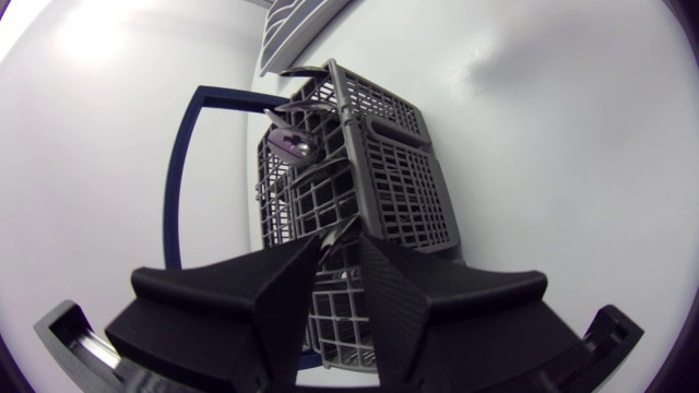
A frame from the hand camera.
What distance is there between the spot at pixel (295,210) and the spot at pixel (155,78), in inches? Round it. 30 inches
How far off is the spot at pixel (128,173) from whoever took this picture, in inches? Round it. 18 inches
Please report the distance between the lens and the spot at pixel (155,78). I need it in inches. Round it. 23 inches
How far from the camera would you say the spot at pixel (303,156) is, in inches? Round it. 7 inches
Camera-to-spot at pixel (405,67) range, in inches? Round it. 11 inches
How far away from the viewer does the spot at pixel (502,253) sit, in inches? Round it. 7 inches
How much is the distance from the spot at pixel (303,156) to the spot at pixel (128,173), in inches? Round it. 23 inches
